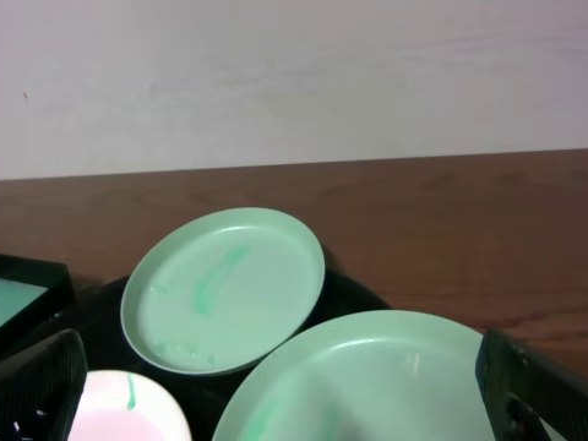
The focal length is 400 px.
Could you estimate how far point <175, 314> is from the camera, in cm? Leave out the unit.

34.8

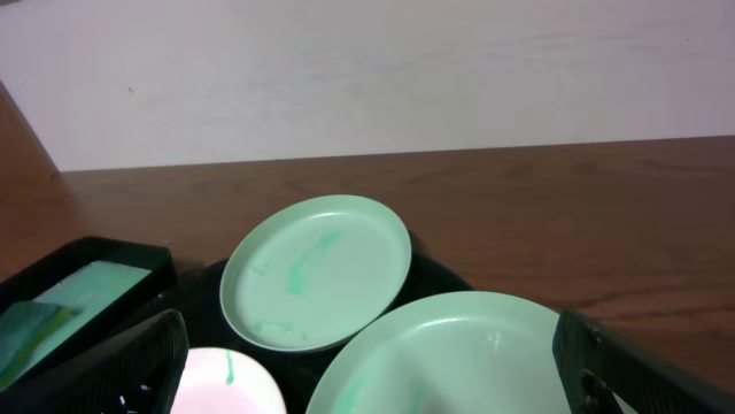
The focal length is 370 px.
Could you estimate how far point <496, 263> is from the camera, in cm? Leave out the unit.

35.6

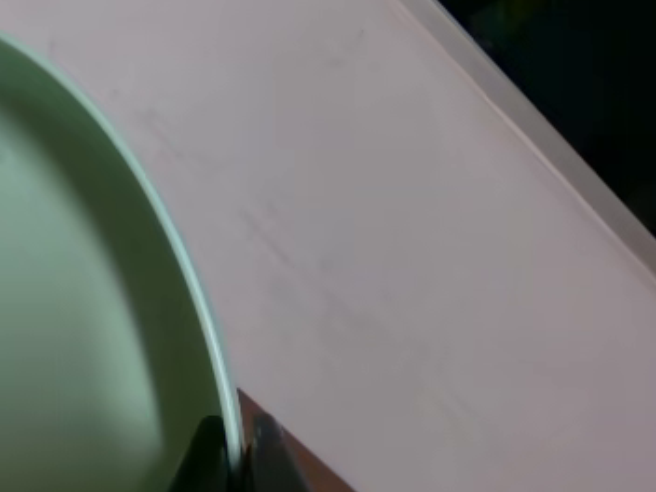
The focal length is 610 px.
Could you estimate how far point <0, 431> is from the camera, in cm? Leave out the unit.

11.4

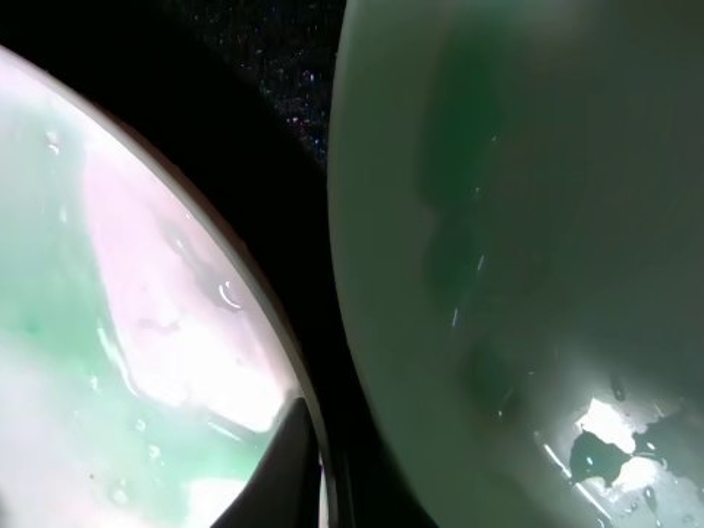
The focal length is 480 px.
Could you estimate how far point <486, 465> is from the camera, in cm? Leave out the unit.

9.5

